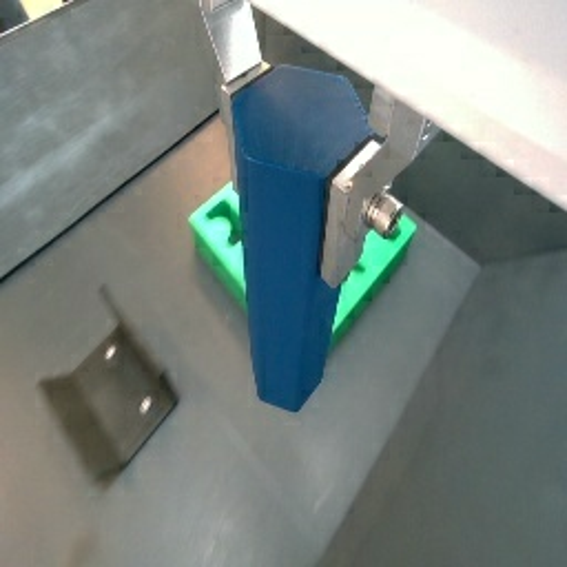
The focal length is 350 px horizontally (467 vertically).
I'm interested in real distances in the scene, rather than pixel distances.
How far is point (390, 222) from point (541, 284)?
0.429m

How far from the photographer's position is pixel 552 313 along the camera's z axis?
1.248 ft

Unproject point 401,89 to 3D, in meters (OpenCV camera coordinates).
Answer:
(0.028, -0.033, 0.077)

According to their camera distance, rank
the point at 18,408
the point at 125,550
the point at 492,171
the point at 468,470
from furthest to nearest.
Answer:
the point at 492,171 → the point at 18,408 → the point at 125,550 → the point at 468,470

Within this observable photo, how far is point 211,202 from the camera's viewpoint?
498mm

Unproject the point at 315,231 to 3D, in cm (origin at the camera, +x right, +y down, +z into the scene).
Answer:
(1.3, -1.3, 12.0)

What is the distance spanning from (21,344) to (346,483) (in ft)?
1.436

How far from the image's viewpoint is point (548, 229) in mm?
441

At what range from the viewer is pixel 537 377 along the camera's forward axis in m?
0.342

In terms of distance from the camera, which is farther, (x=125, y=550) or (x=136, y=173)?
(x=136, y=173)

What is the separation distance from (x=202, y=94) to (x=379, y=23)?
24.68 inches

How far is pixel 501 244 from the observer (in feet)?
1.601

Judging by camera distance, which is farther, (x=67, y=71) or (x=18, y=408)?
(x=67, y=71)

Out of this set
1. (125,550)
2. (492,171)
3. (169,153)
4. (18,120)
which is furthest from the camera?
(169,153)

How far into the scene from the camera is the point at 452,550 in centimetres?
28.6

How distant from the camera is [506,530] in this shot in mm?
273

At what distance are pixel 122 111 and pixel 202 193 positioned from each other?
167 millimetres

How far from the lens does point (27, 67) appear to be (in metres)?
0.504

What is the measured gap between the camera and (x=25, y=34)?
1.648ft

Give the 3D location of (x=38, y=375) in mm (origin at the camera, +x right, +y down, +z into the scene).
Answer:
(-304, 88, 437)

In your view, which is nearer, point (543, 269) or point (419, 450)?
point (419, 450)

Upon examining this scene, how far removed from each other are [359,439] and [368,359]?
0.265 feet

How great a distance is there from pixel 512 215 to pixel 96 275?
58.7 centimetres
